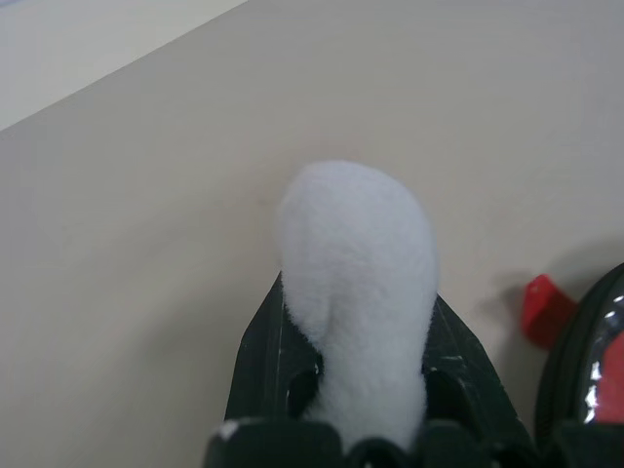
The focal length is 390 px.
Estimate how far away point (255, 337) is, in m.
0.07
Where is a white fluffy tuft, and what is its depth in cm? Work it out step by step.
Pixel: (356, 236)
Opposite edges: (288, 306), (433, 304)
Apparent size = sqrt((433 - 288)**2 + (306 - 304)**2) = 145 px
Actual size ~ 2.5 cm
Depth = focal length * actual size / apparent size = 390 * 2.5 / 145 = 6.7 cm
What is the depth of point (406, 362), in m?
0.06
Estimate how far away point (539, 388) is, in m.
0.14
